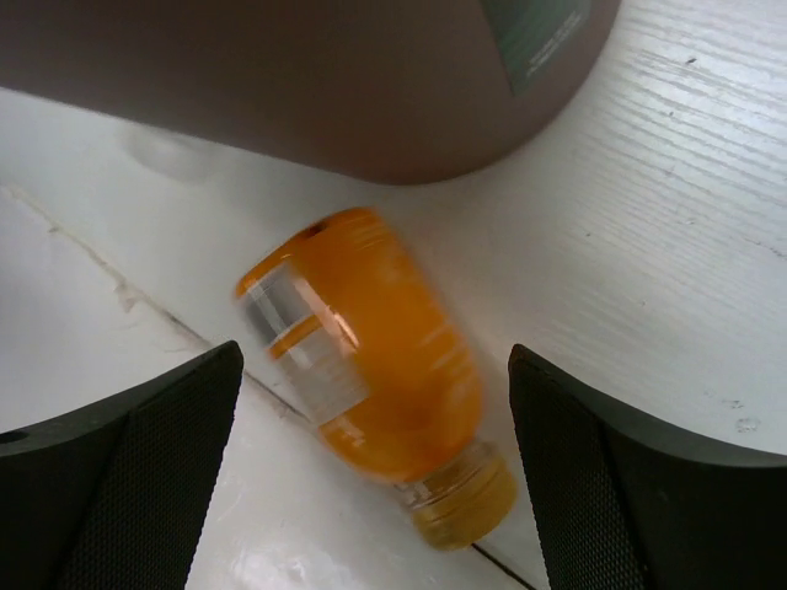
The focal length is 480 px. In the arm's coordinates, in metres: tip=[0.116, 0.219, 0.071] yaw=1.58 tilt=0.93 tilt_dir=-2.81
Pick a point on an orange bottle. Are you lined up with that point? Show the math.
Orange bottle: pixel (340, 306)
Going straight down, the gripper lands at: (373, 355)
Error right in the picture ≈ -0.007 m
Error up in the picture ≈ 0.015 m
Picture right, in the arm's axes = (cos(yaw), sin(yaw)) = (cos(1.58), sin(1.58)) = (-0.009, 1.000)
Picture up, in the arm's axes = (-sin(yaw), cos(yaw)) = (-1.000, -0.009)
Move = error right × picture right + error up × picture up = -0.007 × (-0.009, 1.000) + 0.015 × (-1.000, -0.009) = (-0.015, -0.007) m
New position = tip + move = (0.116, 0.219) + (-0.015, -0.007) = (0.101, 0.212) m
Length of the move = √((-0.015)² + (-0.007)²) = 0.017 m
Lined up (within 0.02 m)? 0.017 < 0.02, so yes
